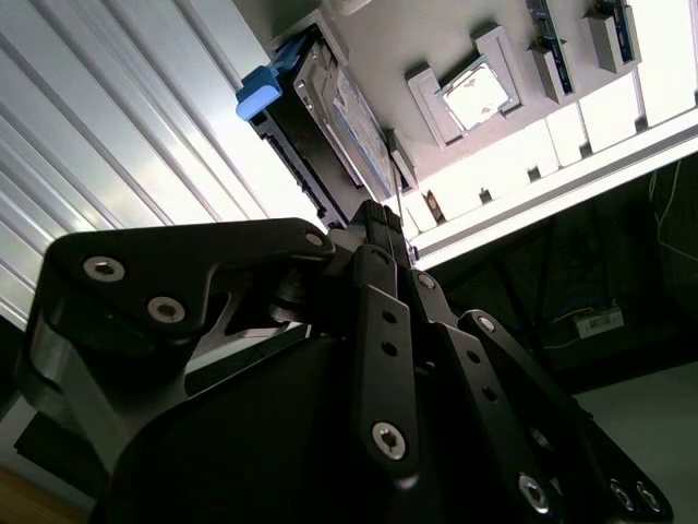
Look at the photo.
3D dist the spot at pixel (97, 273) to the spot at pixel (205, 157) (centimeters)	28
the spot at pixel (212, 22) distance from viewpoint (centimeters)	28
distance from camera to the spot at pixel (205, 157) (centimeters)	33
